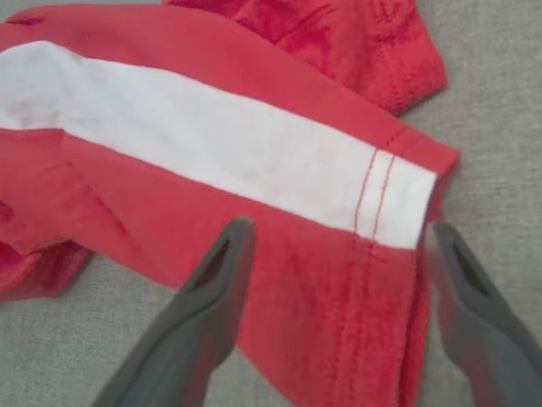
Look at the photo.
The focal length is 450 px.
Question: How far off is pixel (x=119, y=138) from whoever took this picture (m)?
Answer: Approximately 0.162 m.

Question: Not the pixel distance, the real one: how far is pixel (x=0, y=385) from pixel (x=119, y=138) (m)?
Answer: Approximately 0.146 m.

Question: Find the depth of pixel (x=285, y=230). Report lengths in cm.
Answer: Approximately 13.0 cm.

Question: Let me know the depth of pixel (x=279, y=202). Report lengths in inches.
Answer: Approximately 5.2 in.

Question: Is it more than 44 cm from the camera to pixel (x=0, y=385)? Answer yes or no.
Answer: No.

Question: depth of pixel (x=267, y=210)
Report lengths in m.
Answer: Approximately 0.133 m.

